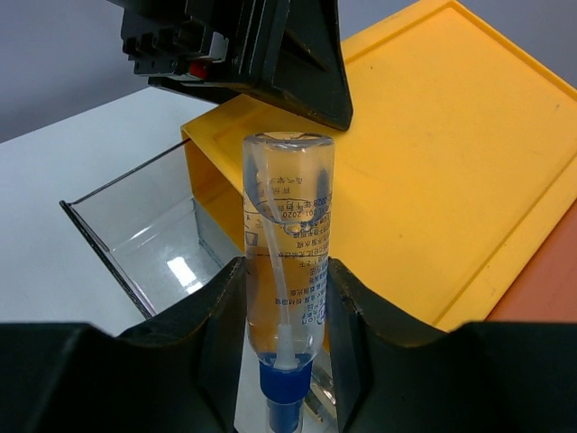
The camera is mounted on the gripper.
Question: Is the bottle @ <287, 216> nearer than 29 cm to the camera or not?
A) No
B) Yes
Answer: B

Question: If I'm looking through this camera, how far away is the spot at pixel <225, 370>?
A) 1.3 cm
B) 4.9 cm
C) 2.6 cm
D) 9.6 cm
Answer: D

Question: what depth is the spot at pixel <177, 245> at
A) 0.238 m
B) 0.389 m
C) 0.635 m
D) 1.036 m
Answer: B

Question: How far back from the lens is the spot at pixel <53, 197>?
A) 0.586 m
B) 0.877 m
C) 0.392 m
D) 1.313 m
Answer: C

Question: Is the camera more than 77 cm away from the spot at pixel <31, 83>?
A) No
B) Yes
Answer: A

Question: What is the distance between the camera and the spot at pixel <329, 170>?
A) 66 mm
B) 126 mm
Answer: B

